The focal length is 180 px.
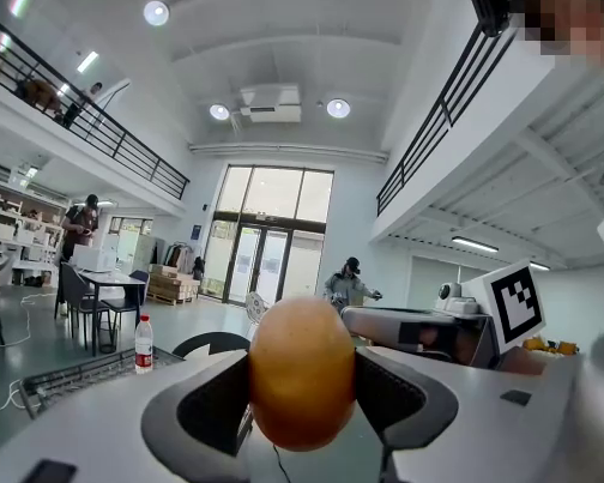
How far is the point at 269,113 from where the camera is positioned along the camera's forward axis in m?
4.095

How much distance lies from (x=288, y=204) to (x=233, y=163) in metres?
2.254

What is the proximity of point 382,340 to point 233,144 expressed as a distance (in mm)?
5811

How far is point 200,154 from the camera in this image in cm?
518.3

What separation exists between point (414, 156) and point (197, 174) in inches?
224.37

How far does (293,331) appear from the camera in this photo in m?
0.089

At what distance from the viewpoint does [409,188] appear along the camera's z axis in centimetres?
264.1

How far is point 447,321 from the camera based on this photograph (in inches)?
5.07

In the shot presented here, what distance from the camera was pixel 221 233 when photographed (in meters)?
4.884

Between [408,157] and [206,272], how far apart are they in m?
5.359

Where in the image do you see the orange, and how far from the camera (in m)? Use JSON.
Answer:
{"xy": [301, 372], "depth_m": 0.079}

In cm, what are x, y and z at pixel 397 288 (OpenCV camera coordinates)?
(236.1, 111.4, 408.6)

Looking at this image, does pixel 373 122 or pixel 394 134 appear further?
pixel 373 122

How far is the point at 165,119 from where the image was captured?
11.950ft

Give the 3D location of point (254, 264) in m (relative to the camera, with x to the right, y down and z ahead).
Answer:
(-1.252, 0.590, 4.670)

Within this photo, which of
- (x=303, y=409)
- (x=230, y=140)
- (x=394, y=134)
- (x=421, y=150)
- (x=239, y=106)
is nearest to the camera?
(x=303, y=409)

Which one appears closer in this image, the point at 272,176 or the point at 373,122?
the point at 373,122

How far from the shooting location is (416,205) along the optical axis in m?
2.382
